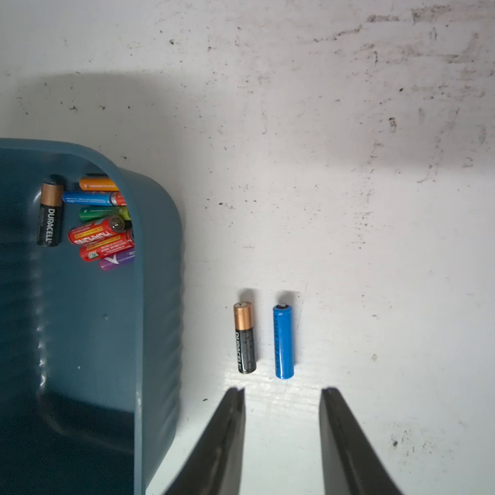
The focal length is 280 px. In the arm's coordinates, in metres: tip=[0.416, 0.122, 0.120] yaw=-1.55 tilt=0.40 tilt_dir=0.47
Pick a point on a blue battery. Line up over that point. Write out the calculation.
Blue battery: at (282, 342)
Going straight down, the gripper lands at: (303, 303)
Error right in the picture ≈ -0.013 m
Error up in the picture ≈ -0.023 m
Picture right, in the arm's axes = (cos(yaw), sin(yaw)) = (cos(-1.55), sin(-1.55)) = (0.021, -1.000)
Picture up, in the arm's axes = (-sin(yaw), cos(yaw)) = (1.000, 0.021)
Move = error right · picture right + error up · picture up = -0.013 · (0.021, -1.000) + (-0.023) · (1.000, 0.021) = (-0.023, 0.013) m
Target = tip + move = (0.416, 0.122) + (-0.023, 0.013) = (0.393, 0.135) m
Length of the move = √((-0.023)² + 0.013²) = 0.026 m
Lined up before moving (within 0.02 m)? 0.026 ≥ 0.02, so no
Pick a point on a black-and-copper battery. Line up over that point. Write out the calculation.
Black-and-copper battery: at (244, 337)
Going straight down, the gripper lands at: (303, 303)
Error right in the picture ≈ -0.041 m
Error up in the picture ≈ -0.022 m
Picture right, in the arm's axes = (cos(yaw), sin(yaw)) = (cos(-1.55), sin(-1.55)) = (0.021, -1.000)
Picture up, in the arm's axes = (-sin(yaw), cos(yaw)) = (1.000, 0.021)
Move = error right · picture right + error up · picture up = -0.041 · (0.021, -1.000) + (-0.022) · (1.000, 0.021) = (-0.023, 0.041) m
Target = tip + move = (0.416, 0.122) + (-0.023, 0.041) = (0.393, 0.163) m
Length of the move = √((-0.023)² + 0.041²) = 0.047 m
Lined up before moving (within 0.02 m)? 0.047 ≥ 0.02, so no
